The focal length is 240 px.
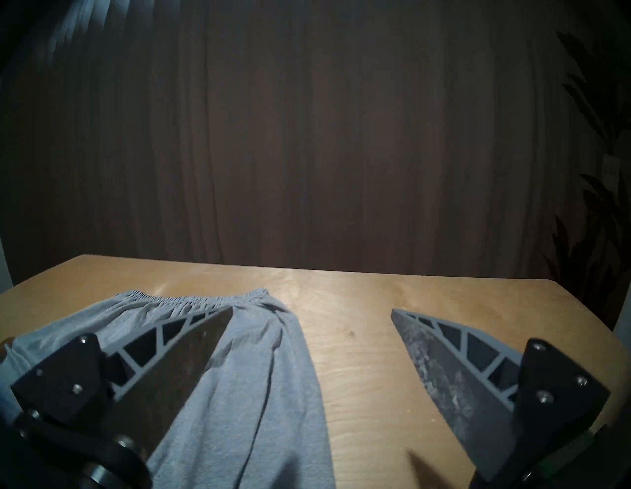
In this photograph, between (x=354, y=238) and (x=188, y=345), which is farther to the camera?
(x=354, y=238)

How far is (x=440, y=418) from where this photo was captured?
183 millimetres

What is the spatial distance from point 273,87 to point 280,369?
1095 millimetres

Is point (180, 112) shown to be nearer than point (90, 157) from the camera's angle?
Yes

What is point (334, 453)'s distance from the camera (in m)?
0.163

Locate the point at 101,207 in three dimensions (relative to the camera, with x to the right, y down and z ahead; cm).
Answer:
(-127.6, -21.5, 128.1)

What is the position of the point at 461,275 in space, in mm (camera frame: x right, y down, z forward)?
(673, 151, 1028)

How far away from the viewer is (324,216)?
1.104m

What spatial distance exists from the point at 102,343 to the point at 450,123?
3.840 feet

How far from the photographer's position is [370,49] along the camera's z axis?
0.854m

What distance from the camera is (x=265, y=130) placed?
103.4 centimetres

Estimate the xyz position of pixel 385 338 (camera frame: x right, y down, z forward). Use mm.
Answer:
(92, 120, 291)

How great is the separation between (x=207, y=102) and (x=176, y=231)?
672 mm

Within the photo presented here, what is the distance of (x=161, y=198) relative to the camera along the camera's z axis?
1201 mm

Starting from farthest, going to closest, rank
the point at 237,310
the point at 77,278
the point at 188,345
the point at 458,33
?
the point at 458,33
the point at 77,278
the point at 237,310
the point at 188,345

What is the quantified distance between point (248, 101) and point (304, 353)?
109.7cm

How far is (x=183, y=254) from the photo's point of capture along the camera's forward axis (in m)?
1.279

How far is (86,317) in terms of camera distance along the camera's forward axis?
31.2cm

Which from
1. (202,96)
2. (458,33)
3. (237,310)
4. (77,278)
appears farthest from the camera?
(202,96)

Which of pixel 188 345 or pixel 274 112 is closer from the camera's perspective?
pixel 188 345

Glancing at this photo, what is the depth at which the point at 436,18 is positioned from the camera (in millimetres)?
749

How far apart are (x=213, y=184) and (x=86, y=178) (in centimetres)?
92.9

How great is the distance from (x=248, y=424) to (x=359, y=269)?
1002 millimetres
